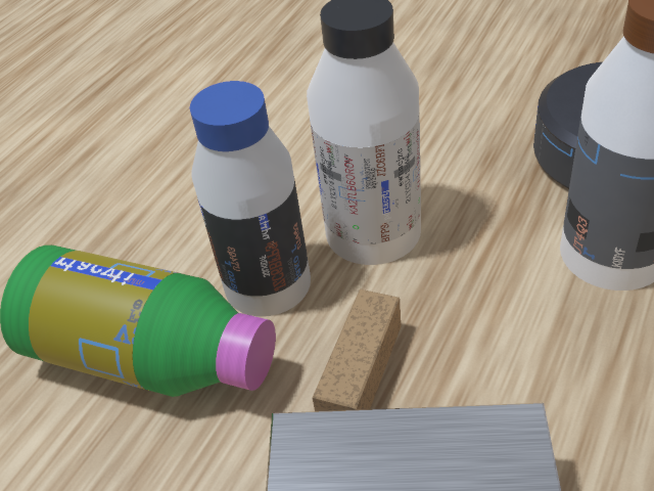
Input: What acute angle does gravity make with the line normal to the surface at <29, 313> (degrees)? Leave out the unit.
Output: 47
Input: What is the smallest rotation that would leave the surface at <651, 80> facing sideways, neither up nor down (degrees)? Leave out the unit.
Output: 25
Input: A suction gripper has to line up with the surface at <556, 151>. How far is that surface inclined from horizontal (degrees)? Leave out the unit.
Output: 90
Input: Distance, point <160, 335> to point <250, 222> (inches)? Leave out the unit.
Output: 2.3
